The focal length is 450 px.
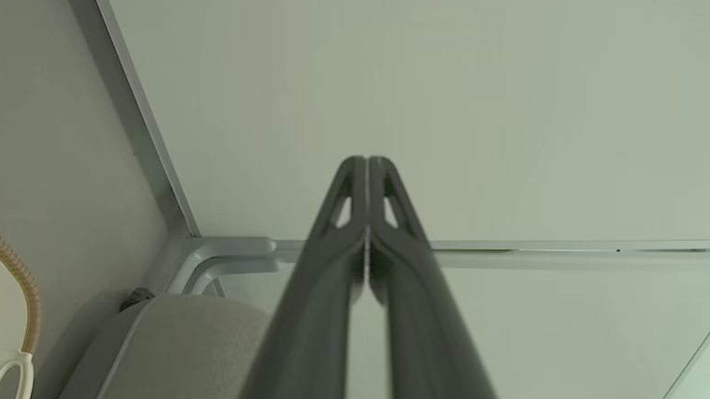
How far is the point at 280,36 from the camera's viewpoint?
628mm

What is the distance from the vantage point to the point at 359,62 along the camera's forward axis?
2.116 feet

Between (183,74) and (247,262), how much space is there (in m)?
0.43

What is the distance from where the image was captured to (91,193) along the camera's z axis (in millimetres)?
706

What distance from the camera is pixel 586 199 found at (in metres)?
0.79

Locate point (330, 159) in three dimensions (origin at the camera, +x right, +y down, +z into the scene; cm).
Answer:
(-4.3, -7.0, 76.6)

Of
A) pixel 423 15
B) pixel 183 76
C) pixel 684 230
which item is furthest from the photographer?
pixel 684 230

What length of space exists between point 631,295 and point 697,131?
41.9 centimetres

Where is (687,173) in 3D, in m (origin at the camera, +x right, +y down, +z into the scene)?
(0.542, -0.042, 0.720)

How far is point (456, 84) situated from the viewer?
65.7 cm

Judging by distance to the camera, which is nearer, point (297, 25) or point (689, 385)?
point (297, 25)

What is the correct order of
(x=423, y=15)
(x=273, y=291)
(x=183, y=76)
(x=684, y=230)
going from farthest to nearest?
1. (x=273, y=291)
2. (x=684, y=230)
3. (x=183, y=76)
4. (x=423, y=15)

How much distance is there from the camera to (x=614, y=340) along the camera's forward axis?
41.62 inches

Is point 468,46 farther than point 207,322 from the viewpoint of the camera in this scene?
No

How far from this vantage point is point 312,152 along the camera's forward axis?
764mm

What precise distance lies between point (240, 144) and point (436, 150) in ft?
1.09

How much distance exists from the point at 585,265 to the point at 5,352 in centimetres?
91.8

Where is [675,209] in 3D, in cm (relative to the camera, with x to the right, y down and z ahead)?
(56.0, 1.7, 77.9)

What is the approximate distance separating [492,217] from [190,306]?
545 millimetres

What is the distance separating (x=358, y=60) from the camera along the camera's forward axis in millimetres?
643

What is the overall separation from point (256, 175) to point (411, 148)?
0.928 feet

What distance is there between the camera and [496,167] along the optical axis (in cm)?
75.4
